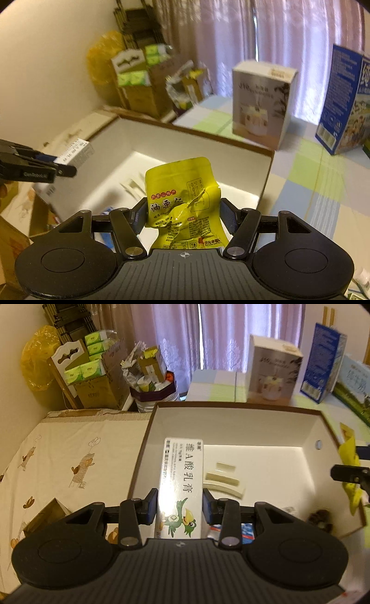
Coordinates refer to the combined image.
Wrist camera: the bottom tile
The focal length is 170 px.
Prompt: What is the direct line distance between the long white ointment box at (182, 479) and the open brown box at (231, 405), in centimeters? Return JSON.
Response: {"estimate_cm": 19.5}

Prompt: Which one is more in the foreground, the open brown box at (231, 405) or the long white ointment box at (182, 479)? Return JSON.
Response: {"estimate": "long white ointment box"}

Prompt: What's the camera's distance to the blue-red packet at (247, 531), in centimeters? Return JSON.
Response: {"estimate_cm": 21.6}

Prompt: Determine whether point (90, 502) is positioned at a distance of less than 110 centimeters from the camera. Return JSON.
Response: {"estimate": true}

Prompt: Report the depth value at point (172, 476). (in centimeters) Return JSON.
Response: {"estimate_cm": 13.5}

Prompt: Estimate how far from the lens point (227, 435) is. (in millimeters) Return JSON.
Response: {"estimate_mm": 332}

